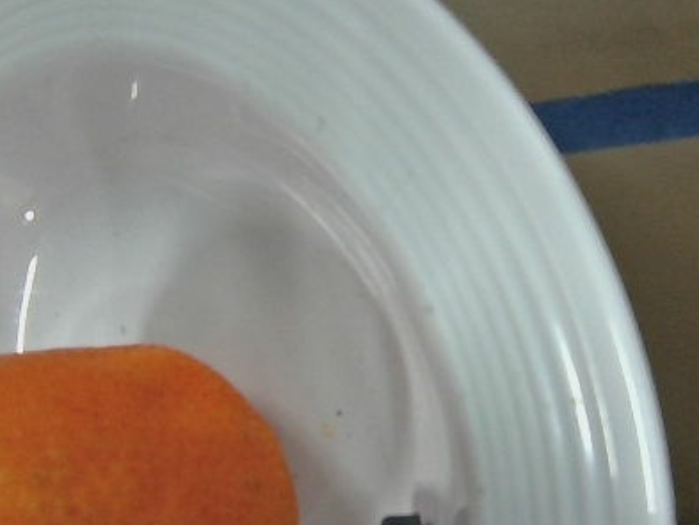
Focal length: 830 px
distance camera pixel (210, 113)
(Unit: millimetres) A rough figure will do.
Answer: 153
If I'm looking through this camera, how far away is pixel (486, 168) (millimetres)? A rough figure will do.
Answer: 116
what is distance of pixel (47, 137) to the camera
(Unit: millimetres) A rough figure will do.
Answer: 177
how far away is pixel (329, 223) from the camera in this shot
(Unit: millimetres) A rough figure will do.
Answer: 150
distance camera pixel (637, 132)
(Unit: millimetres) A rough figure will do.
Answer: 139
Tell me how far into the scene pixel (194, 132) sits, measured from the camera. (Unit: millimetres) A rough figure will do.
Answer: 159
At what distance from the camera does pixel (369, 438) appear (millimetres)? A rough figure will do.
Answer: 156
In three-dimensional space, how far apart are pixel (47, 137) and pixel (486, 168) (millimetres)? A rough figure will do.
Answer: 104
